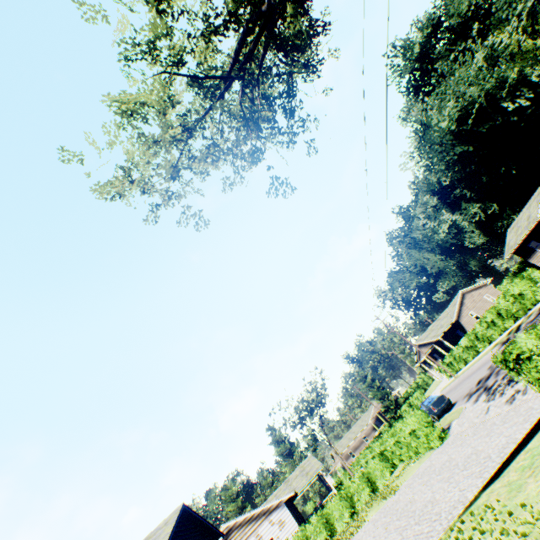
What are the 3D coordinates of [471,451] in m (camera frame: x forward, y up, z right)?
(10.60, -7.14, 7.90)

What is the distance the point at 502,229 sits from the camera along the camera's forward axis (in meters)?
47.6

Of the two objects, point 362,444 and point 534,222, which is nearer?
point 534,222

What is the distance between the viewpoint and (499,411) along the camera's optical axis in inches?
479

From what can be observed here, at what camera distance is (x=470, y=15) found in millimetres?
41531

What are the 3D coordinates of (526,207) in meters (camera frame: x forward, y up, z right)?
(36.62, 8.53, 34.85)

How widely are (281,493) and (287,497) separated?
514 inches

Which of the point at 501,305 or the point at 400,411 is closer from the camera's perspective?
the point at 501,305

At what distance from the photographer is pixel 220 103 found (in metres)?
8.17

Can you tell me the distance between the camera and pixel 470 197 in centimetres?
4997

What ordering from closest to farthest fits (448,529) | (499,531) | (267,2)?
(499,531) → (448,529) → (267,2)

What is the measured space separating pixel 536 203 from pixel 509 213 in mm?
15063

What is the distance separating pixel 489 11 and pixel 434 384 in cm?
6444

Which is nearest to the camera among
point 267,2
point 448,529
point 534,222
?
point 448,529

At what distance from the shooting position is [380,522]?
12.3m

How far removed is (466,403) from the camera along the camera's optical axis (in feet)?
61.4

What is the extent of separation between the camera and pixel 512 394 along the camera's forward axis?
12.2 metres

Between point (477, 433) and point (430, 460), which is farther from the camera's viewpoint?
point (430, 460)

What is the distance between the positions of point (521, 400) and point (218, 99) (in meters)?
16.9

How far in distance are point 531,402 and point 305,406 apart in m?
38.8

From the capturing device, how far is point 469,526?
639cm

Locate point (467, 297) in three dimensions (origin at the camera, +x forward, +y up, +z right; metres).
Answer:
(46.25, -4.70, 33.89)

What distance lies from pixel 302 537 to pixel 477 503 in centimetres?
2102
